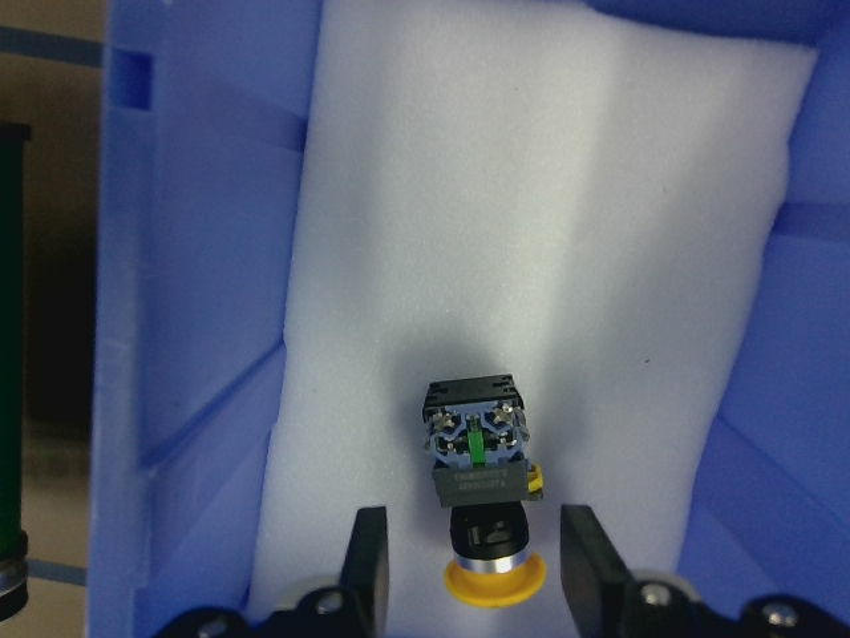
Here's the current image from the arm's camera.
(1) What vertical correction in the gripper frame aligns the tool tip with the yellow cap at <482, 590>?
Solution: 4.7 cm down
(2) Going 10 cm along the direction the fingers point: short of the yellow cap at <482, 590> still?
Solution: nope
